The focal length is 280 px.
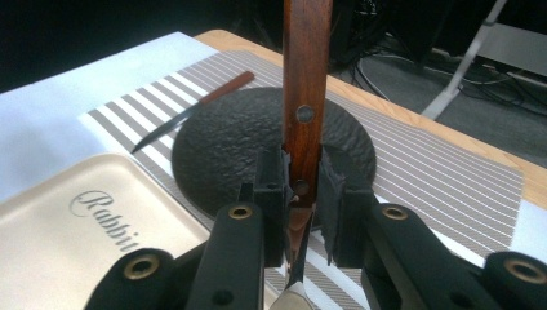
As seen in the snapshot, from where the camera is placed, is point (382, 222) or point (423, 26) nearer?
point (382, 222)

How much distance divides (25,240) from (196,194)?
0.476 feet

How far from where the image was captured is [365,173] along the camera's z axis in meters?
0.271

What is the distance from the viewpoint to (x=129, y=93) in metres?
0.388

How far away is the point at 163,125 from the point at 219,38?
0.298 m

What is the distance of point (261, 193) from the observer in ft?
0.231

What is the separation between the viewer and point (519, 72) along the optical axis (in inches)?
62.14

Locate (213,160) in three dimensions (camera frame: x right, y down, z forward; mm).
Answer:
(-62, 6, 291)

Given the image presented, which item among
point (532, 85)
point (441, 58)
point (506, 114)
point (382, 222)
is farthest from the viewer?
point (441, 58)

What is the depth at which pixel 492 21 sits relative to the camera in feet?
3.966

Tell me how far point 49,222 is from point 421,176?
1.186 feet

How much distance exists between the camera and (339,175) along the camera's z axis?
0.074m

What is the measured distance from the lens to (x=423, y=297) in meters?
0.045

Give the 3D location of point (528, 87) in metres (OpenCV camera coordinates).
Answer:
(1.437, -0.379, 1.569)

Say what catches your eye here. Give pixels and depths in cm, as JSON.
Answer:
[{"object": "wooden-handled steel fork", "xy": [305, 97], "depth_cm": 8.0}]

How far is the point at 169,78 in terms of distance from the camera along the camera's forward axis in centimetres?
41.8

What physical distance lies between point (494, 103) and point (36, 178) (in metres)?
1.860

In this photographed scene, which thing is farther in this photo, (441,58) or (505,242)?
(441,58)
